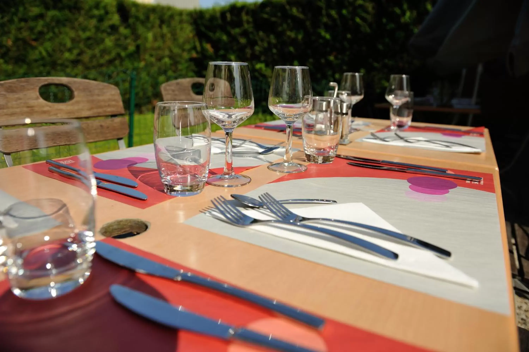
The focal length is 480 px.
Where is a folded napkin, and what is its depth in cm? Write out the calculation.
Position in the image: (348, 249)
Edges: (243, 211), (476, 280)
Size in pixels = √((476 - 243)² + (280 - 211)²) = 243 px
Actual size ≈ 20.9 cm
Depth = focal length · actual size / size in pixels = 480 · 20.9 / 243 = 41.3 cm
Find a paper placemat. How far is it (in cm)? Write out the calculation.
Position in the image: (408, 214)
Edges: (188, 219), (500, 245)
Size in pixels = √((500 - 188)² + (245 - 219)²) = 313 px
Actual size ≈ 31.0 cm
Depth = focal length · actual size / size in pixels = 480 · 31.0 / 313 = 47.5 cm
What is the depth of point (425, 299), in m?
0.34
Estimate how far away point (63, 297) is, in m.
0.34
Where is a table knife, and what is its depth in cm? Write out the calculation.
Position in the image: (200, 280)
Edges: (96, 247), (324, 322)
Size in pixels = √((324 - 96)² + (322 - 247)²) = 240 px
Actual size ≈ 18.0 cm
Depth = focal length · actual size / size in pixels = 480 · 18.0 / 240 = 36.0 cm
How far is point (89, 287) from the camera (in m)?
0.35
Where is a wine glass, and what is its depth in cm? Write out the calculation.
Position in the image: (228, 109)
Edges: (228, 62), (229, 186)
Size in pixels = √((229 - 228)² + (186 - 62)²) = 124 px
Actual size ≈ 15.3 cm
Depth = focal length · actual size / size in pixels = 480 · 15.3 / 124 = 59.2 cm
